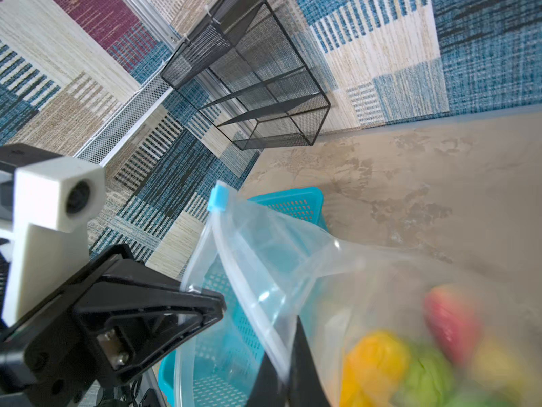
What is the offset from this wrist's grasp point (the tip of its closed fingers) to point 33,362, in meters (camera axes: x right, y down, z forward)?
(-0.117, 0.021, 0.022)

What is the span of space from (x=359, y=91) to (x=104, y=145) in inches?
25.65

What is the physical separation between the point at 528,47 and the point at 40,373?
1.981 ft

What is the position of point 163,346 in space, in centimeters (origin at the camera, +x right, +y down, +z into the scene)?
(-6.9, 8.7, 15.6)

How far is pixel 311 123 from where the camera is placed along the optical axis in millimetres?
576

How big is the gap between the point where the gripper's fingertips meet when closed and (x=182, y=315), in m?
0.089

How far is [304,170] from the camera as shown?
0.635 m

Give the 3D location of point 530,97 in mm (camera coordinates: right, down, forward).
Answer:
(436, -166, 352)

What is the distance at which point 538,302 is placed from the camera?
0.231 meters

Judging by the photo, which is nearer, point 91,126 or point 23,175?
point 23,175

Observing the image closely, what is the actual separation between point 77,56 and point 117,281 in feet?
2.281

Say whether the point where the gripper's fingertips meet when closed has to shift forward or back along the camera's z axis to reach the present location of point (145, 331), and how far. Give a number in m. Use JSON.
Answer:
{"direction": "forward", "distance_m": 0.067}

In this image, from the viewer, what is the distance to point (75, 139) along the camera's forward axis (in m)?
0.612

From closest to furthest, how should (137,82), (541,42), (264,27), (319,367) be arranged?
1. (319,367)
2. (541,42)
3. (264,27)
4. (137,82)

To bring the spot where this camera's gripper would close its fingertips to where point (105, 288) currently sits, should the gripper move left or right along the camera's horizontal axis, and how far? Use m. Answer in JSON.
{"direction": "left", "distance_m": 0.106}

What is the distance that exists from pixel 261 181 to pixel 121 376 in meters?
0.627

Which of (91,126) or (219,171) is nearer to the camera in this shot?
(91,126)

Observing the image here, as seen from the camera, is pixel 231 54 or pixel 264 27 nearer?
pixel 264 27

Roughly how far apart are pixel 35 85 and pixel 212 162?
1.465ft

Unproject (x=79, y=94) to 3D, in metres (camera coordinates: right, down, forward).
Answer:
(-0.477, -0.256, 0.608)

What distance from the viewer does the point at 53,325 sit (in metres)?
0.126

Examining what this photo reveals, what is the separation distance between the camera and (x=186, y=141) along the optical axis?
2.546 feet

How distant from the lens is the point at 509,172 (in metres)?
0.309

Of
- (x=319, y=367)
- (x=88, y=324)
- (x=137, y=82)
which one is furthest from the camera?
(x=137, y=82)

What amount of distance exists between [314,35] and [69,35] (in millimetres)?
589

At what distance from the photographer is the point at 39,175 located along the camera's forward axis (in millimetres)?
117

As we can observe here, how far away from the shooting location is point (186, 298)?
150 mm
